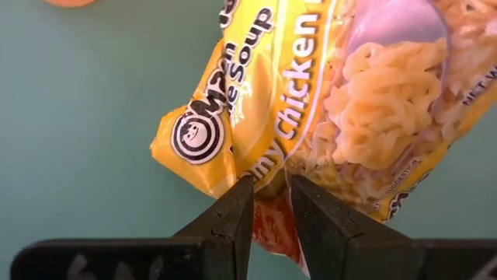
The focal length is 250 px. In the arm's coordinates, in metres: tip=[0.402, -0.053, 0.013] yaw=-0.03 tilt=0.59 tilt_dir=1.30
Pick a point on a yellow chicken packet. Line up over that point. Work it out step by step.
Yellow chicken packet: at (311, 101)
Where the gripper would land: (273, 186)
Offset right in the image ≈ 0.006 m
Offset up in the image ≈ 0.027 m
Image right, in the arm's axes = (cos(yaw), sin(yaw)) = (cos(-0.03), sin(-0.03)) = (1.000, -0.030)
Image up, in the arm's axes = (-sin(yaw), cos(yaw)) = (0.030, 1.000)
Move = offset right × image right + offset up × image up = 0.006 × (1.000, -0.030) + 0.027 × (0.030, 1.000) = (0.007, 0.027) m
Target = tip + move = (0.402, -0.053) + (0.007, 0.027) = (0.409, -0.026) m
Length of the move = √(0.007² + 0.027²) = 0.028 m
Lined up before moving (within 0.02 m)? 0.028 ≥ 0.02, so no
